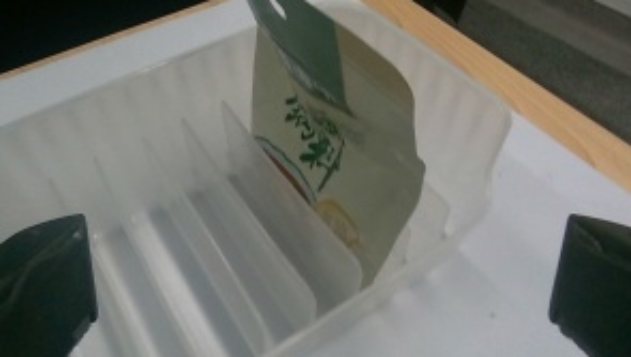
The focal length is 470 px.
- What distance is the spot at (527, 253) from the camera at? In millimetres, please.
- The spot at (527, 253) sits about 272 millimeters away.
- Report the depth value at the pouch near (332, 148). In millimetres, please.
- Roughly 204 millimeters from the viewpoint.
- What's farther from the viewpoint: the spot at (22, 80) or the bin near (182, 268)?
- The spot at (22, 80) is further away.
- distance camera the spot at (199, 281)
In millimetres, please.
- 253 millimeters from the camera.
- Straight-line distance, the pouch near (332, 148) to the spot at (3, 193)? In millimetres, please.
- They're about 160 millimeters apart.
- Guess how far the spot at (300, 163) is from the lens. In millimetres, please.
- I'd say 223 millimeters.
